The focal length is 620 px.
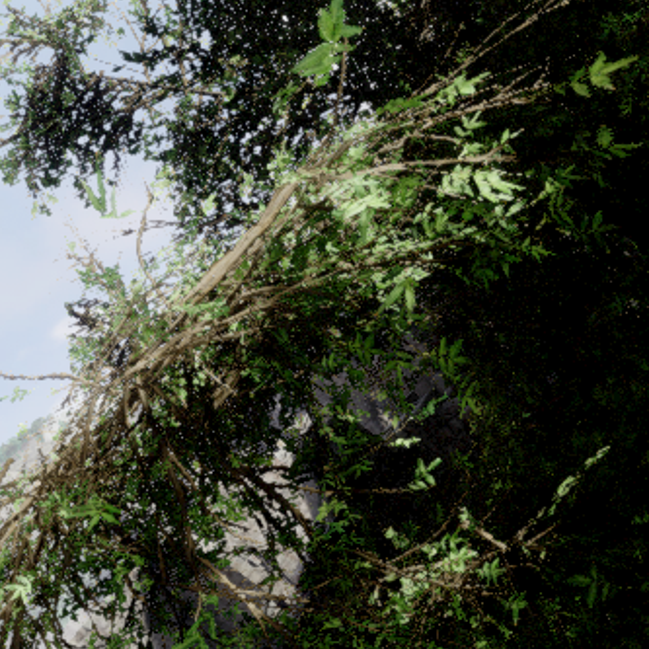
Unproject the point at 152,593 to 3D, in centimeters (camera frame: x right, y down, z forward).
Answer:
(-62, 98, 263)

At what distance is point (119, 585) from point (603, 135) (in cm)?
156

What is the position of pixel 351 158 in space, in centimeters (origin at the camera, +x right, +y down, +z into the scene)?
(8, -47, 168)

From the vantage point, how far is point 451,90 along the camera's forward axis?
127 cm

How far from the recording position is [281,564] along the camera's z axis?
30.2 metres

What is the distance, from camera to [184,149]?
5.39m

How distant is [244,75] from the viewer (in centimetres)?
539

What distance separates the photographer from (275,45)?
4.63 meters

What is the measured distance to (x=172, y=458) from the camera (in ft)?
5.77

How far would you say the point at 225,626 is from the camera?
26457 mm

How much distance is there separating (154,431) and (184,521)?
304mm

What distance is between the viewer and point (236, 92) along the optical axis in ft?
16.3

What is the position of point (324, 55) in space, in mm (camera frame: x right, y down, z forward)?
(0, -532, 1175)

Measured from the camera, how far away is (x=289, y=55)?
4243 millimetres
